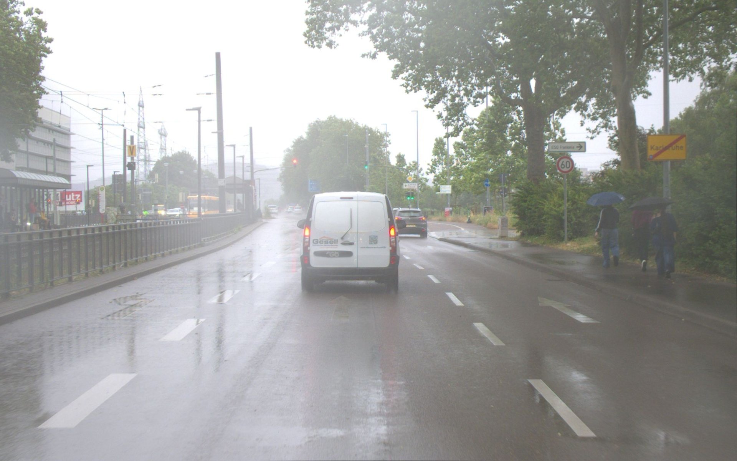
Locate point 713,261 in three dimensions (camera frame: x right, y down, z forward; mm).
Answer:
(7009, 706, 26499)

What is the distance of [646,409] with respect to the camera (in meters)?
30.2

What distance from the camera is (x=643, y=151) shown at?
35812mm

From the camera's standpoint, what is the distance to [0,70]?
75.3 metres

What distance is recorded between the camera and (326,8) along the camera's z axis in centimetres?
5187

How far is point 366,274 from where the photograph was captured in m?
22.8

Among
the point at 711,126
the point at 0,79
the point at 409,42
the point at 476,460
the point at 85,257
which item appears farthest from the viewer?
the point at 0,79

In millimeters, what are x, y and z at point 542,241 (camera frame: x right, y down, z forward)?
(6791, 590, 50476)

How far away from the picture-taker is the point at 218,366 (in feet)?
36.2

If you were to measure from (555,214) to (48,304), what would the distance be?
29519 mm

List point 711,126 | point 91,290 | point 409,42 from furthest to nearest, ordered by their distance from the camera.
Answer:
1. point 409,42
2. point 711,126
3. point 91,290

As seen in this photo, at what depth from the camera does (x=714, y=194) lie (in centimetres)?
2648

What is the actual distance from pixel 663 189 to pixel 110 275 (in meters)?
15.9

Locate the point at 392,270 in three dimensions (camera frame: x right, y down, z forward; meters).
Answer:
(0.44, 0.75, 22.32)

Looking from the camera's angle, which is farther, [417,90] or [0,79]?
[0,79]

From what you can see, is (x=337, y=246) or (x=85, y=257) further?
(x=85, y=257)

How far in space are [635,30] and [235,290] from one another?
18495 millimetres

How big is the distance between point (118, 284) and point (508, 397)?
1453 cm

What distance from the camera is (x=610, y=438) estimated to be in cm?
765

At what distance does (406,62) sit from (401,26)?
1.64 metres

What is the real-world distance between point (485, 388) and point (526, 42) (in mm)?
39429

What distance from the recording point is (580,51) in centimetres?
4111
